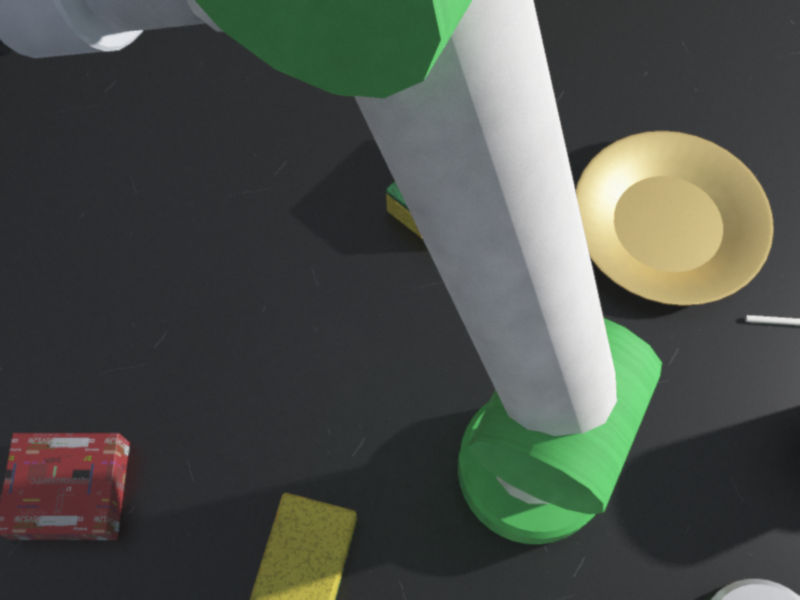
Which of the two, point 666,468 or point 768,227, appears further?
point 768,227

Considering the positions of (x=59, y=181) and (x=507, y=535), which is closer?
(x=507, y=535)

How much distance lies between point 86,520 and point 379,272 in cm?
29.5

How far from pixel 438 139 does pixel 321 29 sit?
62mm

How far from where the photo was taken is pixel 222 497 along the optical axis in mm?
662

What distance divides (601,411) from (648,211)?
13.04 inches

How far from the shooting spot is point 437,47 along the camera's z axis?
0.698 feet

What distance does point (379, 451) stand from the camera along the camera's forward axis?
26.59 inches

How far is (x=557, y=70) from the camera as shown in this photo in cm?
81.7

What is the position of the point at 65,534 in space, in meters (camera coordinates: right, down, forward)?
(-0.238, 0.167, 0.627)

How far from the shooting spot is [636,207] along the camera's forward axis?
0.754 meters

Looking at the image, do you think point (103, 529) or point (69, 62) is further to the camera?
point (69, 62)

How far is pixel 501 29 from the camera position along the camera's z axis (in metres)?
0.254

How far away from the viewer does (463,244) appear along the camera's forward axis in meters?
0.329

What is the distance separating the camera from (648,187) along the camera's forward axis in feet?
2.500

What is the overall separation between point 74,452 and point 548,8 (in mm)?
583

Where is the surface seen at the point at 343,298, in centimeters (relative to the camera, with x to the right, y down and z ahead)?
(-4.7, -0.1, 72.7)
